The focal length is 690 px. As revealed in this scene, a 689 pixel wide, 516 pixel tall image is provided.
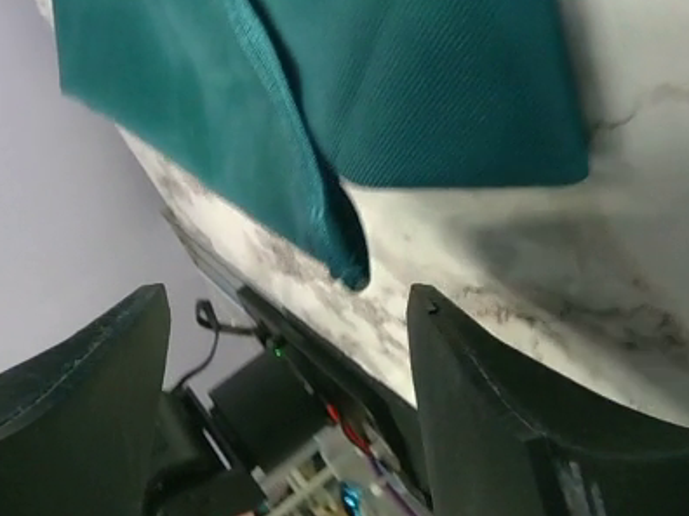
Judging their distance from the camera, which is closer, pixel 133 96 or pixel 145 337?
pixel 145 337

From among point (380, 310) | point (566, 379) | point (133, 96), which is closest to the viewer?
point (566, 379)

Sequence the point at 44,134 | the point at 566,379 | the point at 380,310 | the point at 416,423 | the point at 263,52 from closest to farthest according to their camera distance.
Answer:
the point at 566,379, the point at 263,52, the point at 380,310, the point at 416,423, the point at 44,134

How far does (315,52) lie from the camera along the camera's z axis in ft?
0.357

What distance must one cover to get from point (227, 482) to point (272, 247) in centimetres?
14.4

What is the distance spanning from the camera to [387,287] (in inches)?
8.64

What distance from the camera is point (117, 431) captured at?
4.38 inches

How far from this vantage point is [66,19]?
235 millimetres

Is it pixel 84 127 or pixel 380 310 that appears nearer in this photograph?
pixel 380 310

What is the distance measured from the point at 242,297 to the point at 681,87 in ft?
1.423

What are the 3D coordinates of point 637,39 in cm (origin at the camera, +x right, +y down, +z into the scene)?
(3.4, -2.6, 7.9)

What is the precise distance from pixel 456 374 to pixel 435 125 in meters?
0.036

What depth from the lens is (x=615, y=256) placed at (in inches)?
4.34

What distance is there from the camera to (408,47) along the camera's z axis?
9.0 cm

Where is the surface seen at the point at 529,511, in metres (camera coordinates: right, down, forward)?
(0.018, 0.025, 0.070)

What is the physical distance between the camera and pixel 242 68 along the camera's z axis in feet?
0.460

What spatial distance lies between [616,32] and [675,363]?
0.197 ft

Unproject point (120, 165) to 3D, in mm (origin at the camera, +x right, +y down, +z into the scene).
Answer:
(-209, -86, 625)

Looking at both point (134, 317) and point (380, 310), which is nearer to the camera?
point (134, 317)

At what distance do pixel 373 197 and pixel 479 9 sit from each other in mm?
99

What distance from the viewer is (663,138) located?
86 mm

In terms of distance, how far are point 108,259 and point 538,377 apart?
606 mm

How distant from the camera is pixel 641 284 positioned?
10.9 centimetres
